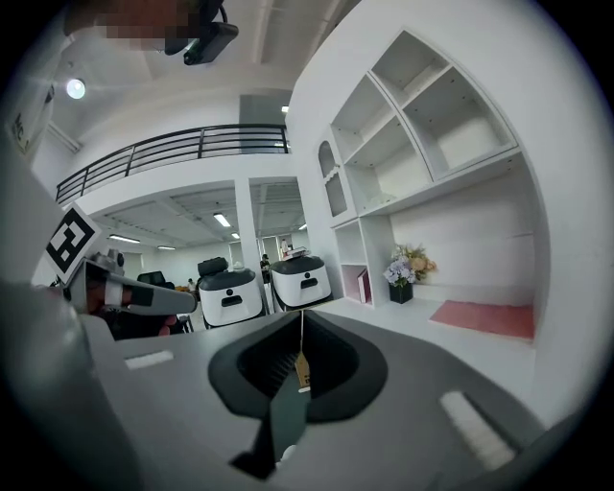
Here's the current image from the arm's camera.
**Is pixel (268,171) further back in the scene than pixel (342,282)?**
yes

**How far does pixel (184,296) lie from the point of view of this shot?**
~13.0 centimeters

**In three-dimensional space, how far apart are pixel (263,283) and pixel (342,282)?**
~130.5 centimeters

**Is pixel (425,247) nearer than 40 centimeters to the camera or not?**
no

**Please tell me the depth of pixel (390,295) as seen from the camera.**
~77.2 centimeters

